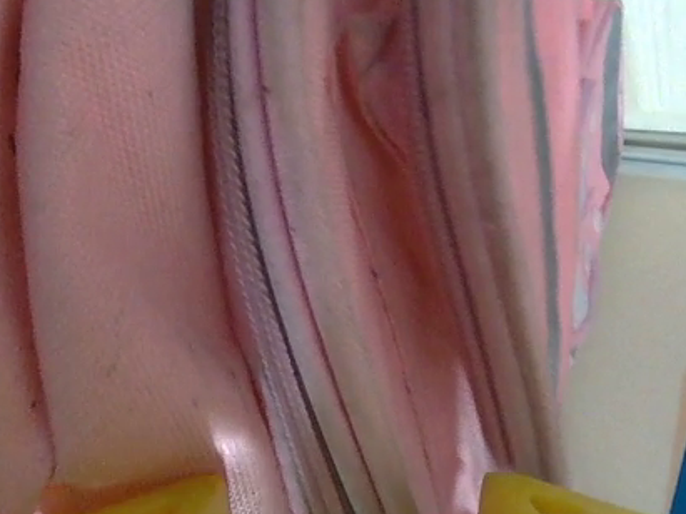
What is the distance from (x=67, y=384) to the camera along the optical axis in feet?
0.250

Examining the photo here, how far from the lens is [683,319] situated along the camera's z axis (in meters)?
0.687

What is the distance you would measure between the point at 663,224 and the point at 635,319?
0.382 feet

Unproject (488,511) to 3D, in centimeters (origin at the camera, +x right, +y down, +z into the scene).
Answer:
(1.9, 3.3, 8.6)

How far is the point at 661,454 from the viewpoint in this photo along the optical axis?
64.7cm

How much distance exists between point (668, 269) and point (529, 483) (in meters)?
0.710

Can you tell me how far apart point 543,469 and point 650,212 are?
0.728 metres

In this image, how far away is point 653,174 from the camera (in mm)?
758

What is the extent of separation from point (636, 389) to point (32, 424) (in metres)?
0.702

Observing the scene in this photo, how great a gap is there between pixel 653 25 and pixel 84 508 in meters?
0.642

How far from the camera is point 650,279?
71.7 cm

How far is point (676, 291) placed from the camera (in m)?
0.700

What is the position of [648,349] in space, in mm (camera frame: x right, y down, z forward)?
(322, 98, 689)

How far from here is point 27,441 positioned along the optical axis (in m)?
0.076

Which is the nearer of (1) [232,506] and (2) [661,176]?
(1) [232,506]

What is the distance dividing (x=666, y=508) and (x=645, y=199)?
1.103 feet

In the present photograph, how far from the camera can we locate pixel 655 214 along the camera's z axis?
743 millimetres

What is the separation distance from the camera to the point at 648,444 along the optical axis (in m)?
0.655

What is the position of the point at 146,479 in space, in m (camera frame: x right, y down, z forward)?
(-0.025, 0.028, 0.082)
